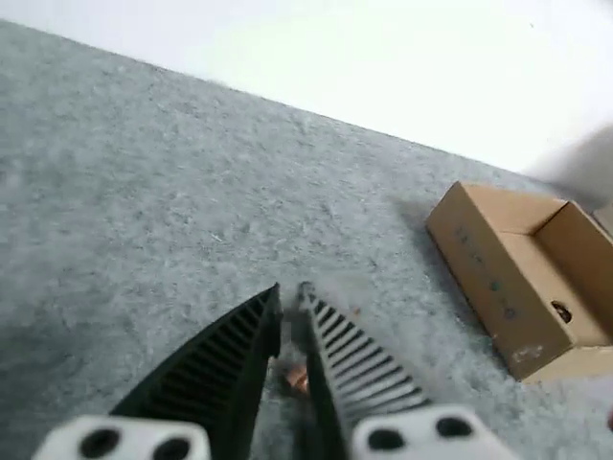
The distance between the lens and pixel 142,256 is 0.249 m.
Between pixel 492,236 and pixel 267,351, the one lying at greater depth is pixel 492,236.
The distance between the camera and pixel 590,112 comes out to 0.519 m.
The depth of pixel 200,36 is 0.404 m.
Pixel 274,166 lies at roughly 0.365 m from the camera.
The distance from the camera to pixel 94,238 is 0.246 m.
